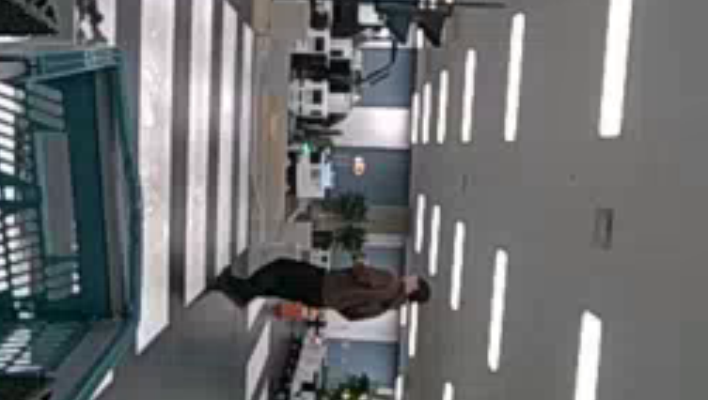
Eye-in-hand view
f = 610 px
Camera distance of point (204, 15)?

It's 4.16 m away.

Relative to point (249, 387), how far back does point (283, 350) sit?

I'd say 4.03 m.

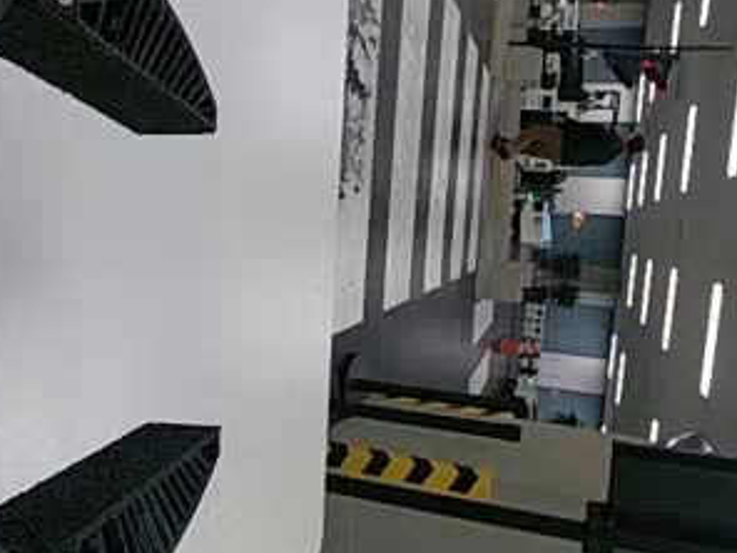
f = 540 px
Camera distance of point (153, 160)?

It's 0.32 m away.

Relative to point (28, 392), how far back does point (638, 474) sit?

I'd say 1.08 m.

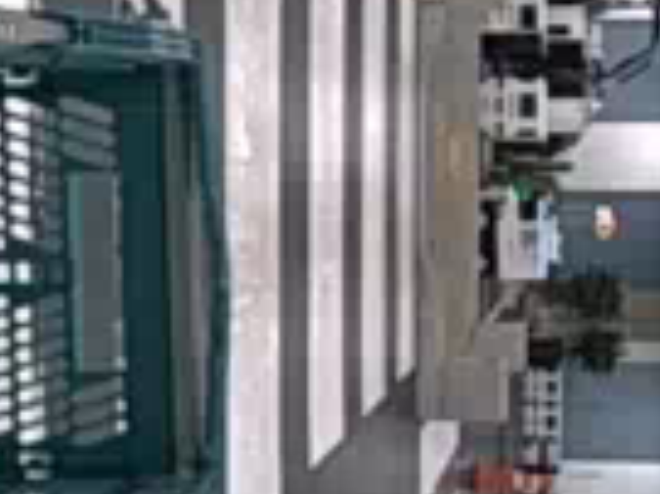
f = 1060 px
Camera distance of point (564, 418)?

It's 13.85 m away.

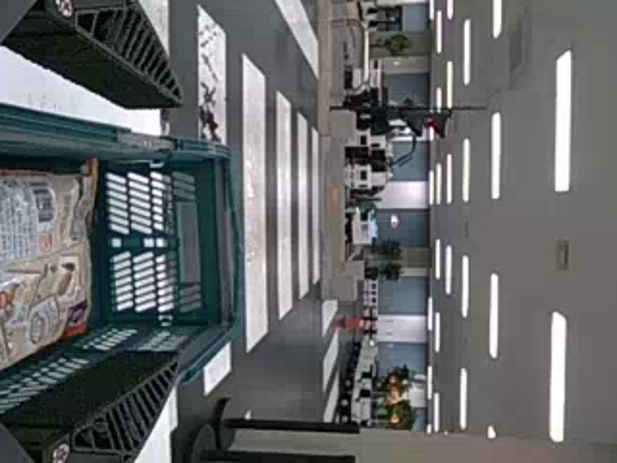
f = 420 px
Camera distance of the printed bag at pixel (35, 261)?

It's 0.33 m away.

